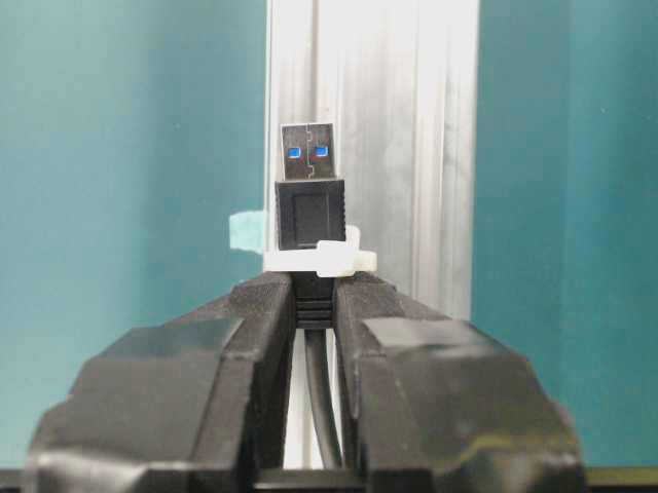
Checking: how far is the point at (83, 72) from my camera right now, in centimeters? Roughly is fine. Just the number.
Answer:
20
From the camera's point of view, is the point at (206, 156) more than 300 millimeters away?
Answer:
Nope
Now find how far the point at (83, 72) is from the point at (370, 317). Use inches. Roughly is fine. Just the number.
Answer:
5
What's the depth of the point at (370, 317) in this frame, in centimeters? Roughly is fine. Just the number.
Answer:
11
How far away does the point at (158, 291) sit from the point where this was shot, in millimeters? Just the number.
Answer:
207
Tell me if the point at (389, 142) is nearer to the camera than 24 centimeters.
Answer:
Yep
